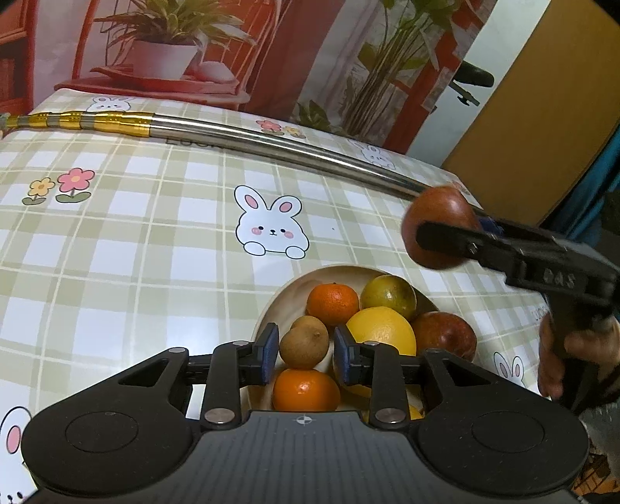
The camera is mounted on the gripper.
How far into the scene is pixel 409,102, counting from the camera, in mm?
Somewhere near 645 mm.

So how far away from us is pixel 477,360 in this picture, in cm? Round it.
That's 25 cm.

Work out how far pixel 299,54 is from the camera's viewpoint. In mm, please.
496 mm.

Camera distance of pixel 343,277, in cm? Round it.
Estimated at 23 cm.

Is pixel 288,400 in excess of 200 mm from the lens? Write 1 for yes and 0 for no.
0

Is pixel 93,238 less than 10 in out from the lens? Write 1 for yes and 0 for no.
1

